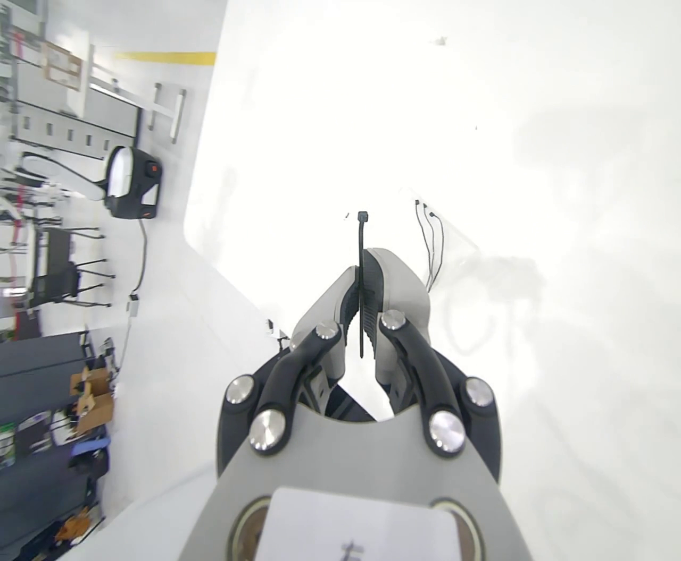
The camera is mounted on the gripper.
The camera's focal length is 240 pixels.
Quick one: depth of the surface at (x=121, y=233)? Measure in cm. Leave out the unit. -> 308.2
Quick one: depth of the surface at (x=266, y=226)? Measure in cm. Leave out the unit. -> 40.3
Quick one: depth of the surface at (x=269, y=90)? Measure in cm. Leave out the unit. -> 40.2
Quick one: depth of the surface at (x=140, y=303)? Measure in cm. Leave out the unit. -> 277.1
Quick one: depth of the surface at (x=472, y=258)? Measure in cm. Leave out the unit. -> 22.8
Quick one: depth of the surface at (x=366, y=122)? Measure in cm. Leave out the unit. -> 29.5
